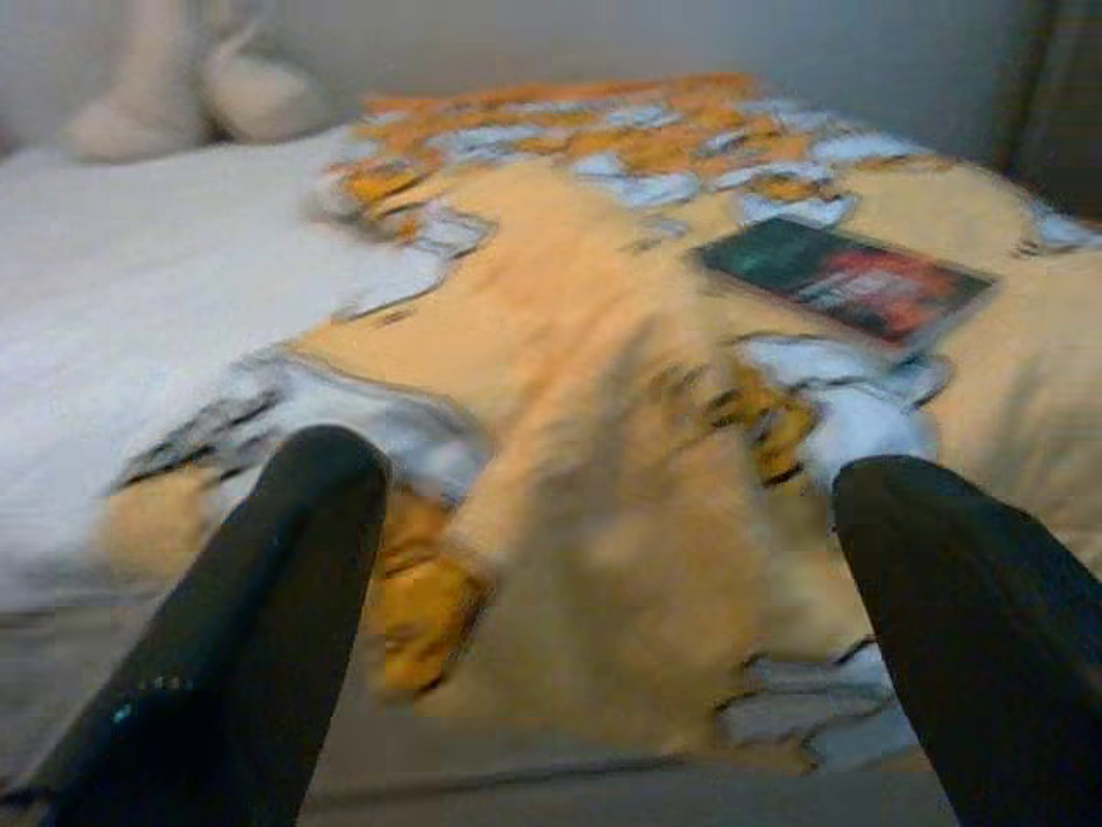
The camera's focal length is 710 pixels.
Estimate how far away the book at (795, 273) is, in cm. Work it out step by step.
True span ≈ 20.7 cm
Edge pixels: (706, 246), (958, 323)
Span in pixels = sqrt((958 - 706)^2 + (323 - 246)^2) = 264 px
Distance from the camera = focal length * true span / span in pixels = 710 * 20.7 / 264 = 55.7 cm
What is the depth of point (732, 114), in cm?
116.0
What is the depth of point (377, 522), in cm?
10.0
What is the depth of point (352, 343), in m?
0.529
